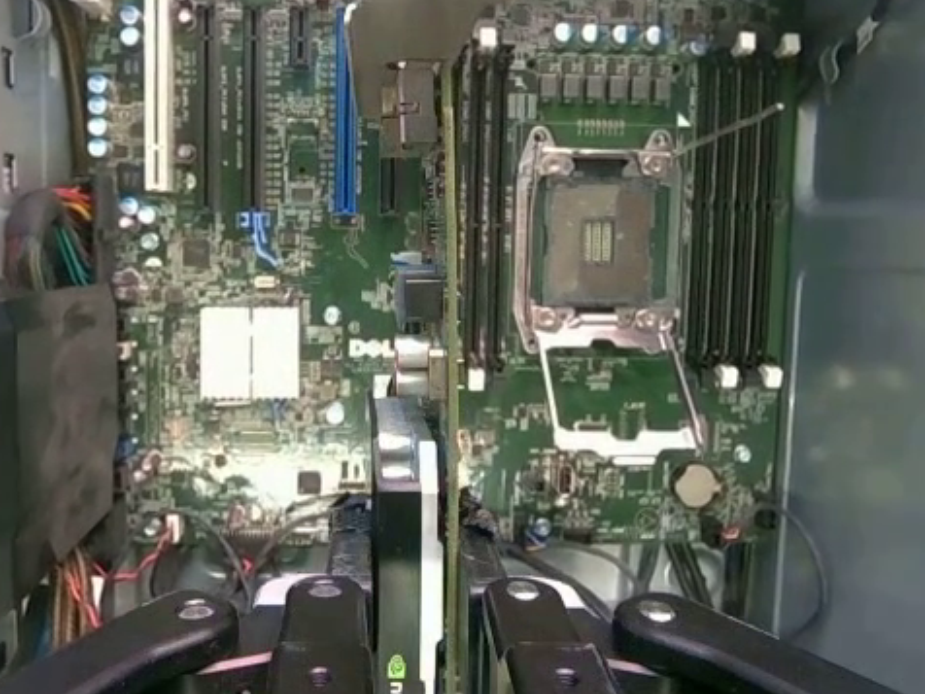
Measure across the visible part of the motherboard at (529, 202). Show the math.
Actual span ≈ 30.2 cm
Opposite edges: (120, 201), (787, 204)
Span in the image = √((787 − 120)² + (204 − 201)²) = 667 px
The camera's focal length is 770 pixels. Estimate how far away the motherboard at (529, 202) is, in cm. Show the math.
Depth = focal length × actual span / span in the image = 770 × 30.2 / 667 = 34.9 cm
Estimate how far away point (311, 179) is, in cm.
34.4
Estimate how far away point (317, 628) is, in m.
0.095
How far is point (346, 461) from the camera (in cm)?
35.4
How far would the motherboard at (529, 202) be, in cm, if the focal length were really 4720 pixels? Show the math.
Depth = focal length × actual span / span in the image = 4720 × 30.2 / 667 = 213.7 cm
